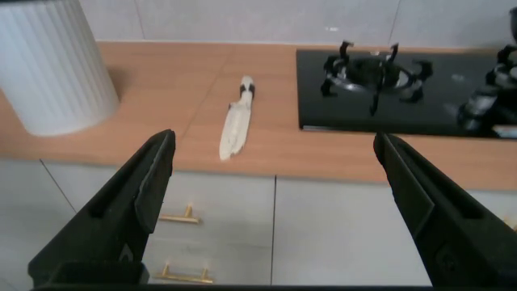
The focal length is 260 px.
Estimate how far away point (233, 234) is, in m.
0.556
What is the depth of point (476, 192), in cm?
36.7
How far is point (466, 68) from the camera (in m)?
0.610
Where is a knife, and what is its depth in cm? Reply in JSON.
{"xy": [237, 122], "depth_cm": 44.0}
